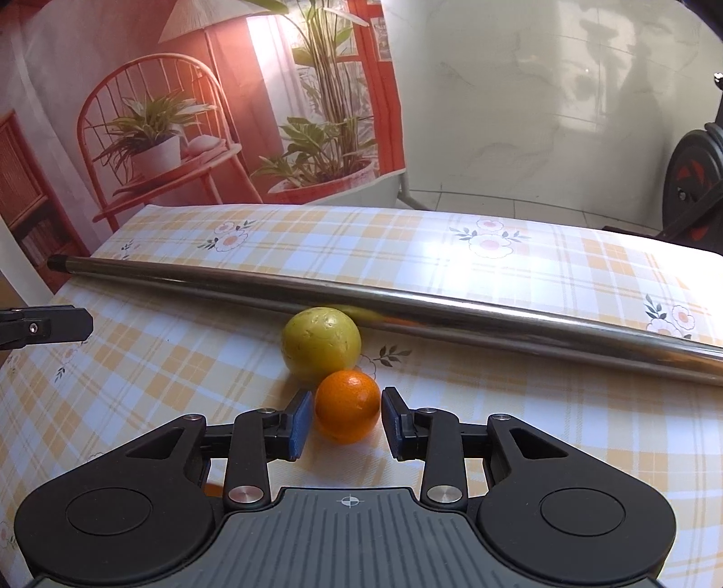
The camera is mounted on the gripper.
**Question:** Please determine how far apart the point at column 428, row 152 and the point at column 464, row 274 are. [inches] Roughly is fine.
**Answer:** 42 inches

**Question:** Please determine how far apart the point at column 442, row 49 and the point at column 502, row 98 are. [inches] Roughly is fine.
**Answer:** 10 inches

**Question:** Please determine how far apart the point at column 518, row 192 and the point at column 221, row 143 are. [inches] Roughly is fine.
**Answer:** 41 inches

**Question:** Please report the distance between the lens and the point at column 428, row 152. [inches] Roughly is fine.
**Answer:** Somewhere near 44 inches.

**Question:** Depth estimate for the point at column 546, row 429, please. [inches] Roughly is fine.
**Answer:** Maybe 6 inches.

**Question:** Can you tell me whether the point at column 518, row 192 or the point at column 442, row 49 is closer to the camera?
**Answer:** The nearer one is the point at column 442, row 49.

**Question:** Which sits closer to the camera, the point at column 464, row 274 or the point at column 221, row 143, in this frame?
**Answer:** The point at column 464, row 274 is nearer.

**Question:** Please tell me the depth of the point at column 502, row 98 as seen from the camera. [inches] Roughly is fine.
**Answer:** About 34 inches.

